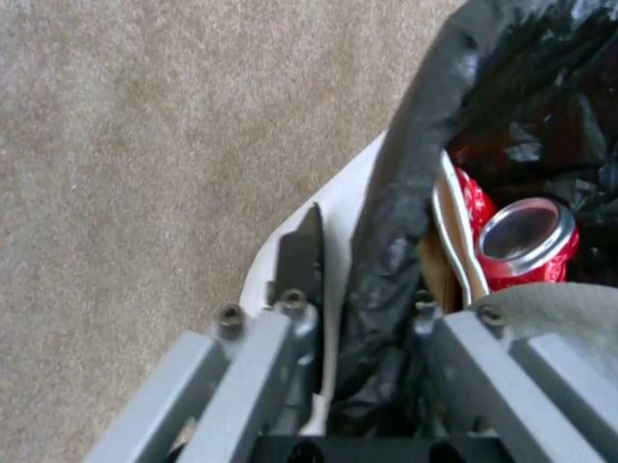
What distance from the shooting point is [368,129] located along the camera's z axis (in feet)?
1.284

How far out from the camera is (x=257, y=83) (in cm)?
33.9

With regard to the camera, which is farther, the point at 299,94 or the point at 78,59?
the point at 299,94

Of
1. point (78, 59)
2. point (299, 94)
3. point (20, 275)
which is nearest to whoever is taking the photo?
point (20, 275)

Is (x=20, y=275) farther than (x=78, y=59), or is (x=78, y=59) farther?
(x=78, y=59)

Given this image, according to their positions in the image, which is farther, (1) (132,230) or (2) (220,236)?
(2) (220,236)

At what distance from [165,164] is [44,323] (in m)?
0.137

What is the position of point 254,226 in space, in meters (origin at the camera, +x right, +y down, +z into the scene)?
(-0.055, -0.004, 0.325)

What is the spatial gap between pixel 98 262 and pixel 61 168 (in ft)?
0.218

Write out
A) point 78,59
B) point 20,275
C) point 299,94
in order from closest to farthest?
1. point 20,275
2. point 78,59
3. point 299,94

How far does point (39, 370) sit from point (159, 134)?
0.176m

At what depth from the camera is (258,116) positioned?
0.336 metres

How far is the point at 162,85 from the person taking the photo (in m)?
0.301

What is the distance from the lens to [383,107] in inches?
15.91

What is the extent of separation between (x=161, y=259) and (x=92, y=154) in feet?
0.297

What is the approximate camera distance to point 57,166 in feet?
0.861

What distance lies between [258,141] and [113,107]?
135mm

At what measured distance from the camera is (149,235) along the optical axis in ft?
0.937

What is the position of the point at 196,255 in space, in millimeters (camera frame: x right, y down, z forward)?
(-107, 18, 300)

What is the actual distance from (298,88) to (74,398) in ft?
1.005

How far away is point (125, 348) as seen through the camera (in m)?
0.272

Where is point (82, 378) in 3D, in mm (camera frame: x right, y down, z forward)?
(-187, 92, 257)

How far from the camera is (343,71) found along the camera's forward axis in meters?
0.384
